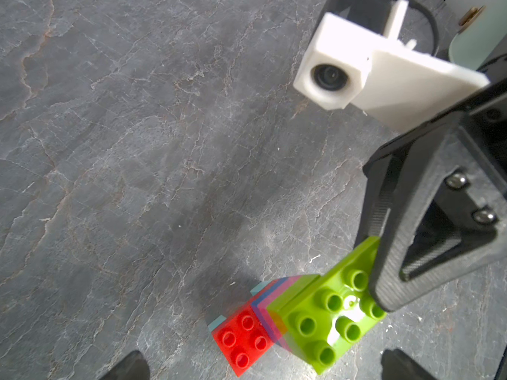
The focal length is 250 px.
Question: what's the side-to-side gap from the fingers to the lime plate located at (327, 321)
a) left 0.029 m
b) right 0.029 m
Answer: b

Question: Please report the distance between the lens and the lime plate located at (327, 321).
a) 0.239 m
b) 0.117 m
Answer: b

